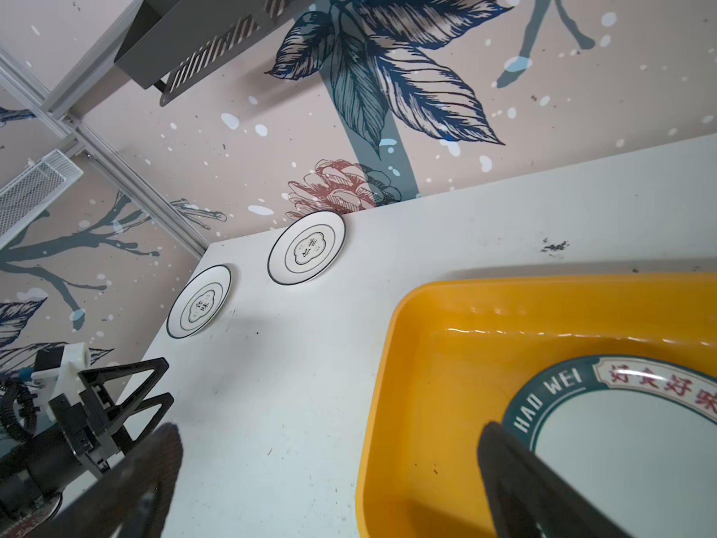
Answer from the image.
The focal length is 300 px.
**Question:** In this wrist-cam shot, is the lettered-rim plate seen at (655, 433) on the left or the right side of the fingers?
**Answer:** Right.

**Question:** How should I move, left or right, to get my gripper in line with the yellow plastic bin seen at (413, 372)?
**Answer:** Hmm, right.

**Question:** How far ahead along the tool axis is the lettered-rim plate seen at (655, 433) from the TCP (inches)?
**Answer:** Approx. 3.1 inches.

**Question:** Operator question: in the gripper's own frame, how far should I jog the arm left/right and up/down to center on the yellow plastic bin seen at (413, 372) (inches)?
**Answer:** It's 3.8 inches right and 6.8 inches down in the gripper's frame.

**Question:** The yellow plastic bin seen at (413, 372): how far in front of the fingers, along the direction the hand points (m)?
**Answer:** Close to 0.200 metres.

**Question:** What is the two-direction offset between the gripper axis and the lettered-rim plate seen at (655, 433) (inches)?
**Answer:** To line the gripper up with the lettered-rim plate seen at (655, 433) in its own frame, it should move 9.0 inches right and 4.1 inches down.

